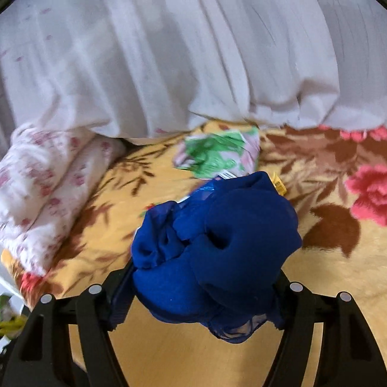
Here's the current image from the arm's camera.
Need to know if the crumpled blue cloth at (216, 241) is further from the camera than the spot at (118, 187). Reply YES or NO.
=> NO
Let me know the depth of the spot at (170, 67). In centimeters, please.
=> 39.1 cm
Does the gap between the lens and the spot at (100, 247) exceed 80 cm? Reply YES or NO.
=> NO
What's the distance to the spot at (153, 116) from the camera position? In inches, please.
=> 20.0 in
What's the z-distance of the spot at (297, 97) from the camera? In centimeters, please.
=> 38.5 cm
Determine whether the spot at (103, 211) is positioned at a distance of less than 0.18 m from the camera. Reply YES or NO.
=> NO
